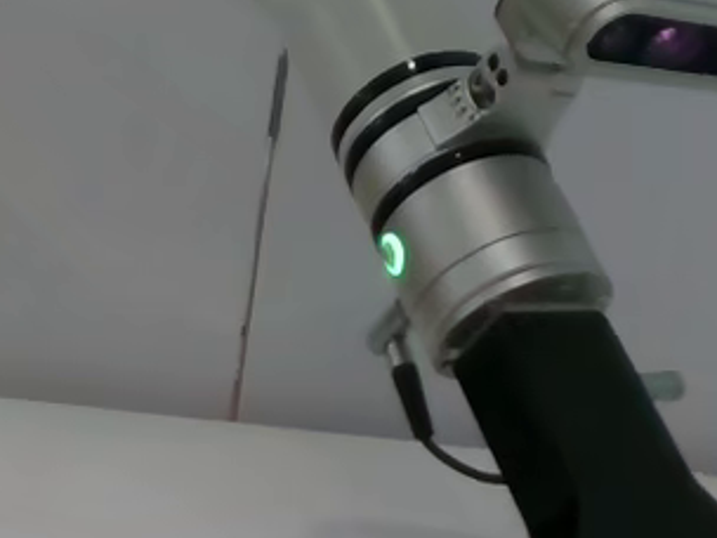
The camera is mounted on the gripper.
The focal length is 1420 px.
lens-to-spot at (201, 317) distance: 75.6 cm
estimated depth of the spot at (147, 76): 71.3 cm
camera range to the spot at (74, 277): 73.5 cm
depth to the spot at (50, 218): 72.3 cm
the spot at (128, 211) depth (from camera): 73.0 cm
